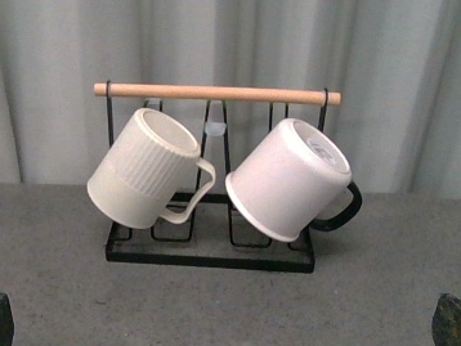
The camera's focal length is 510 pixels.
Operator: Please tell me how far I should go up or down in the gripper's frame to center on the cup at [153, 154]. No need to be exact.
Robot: 5 inches down
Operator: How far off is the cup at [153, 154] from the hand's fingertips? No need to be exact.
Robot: 15 inches
